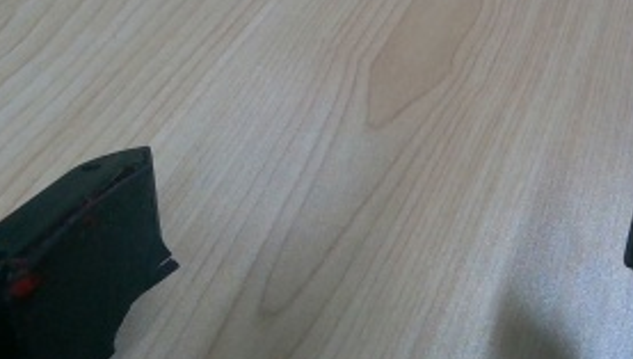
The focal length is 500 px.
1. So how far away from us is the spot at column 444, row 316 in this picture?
11.1 cm
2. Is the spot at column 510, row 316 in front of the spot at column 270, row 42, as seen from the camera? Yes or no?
Yes
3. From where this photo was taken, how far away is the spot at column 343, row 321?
11.2 cm
